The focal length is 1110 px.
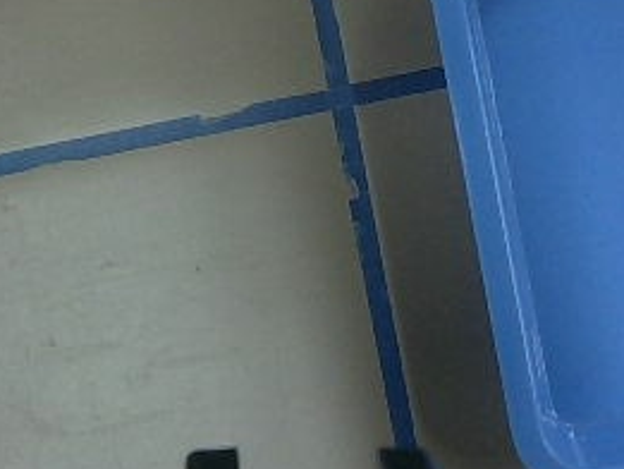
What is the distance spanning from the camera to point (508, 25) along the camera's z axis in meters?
0.501

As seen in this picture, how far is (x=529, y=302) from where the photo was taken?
0.514m

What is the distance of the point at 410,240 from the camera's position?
517mm

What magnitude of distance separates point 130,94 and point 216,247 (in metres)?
0.081

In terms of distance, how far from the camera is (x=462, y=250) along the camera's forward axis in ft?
1.703

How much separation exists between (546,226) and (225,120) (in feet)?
0.504

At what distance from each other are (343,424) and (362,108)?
14.7 cm

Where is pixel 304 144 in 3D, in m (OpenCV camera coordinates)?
(-0.003, -0.041, 0.506)

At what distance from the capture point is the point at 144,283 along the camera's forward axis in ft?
1.678

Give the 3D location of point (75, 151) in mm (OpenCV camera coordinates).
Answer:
(-108, -37, 499)

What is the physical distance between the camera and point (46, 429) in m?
0.520

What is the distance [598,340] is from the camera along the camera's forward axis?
52.9cm

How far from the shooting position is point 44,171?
499 millimetres

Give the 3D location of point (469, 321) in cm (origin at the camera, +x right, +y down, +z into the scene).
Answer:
(7.2, 3.9, 52.5)

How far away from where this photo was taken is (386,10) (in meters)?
0.498

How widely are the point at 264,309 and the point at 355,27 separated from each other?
136 mm

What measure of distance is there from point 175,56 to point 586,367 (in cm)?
23.6

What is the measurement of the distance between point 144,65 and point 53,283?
10.9cm
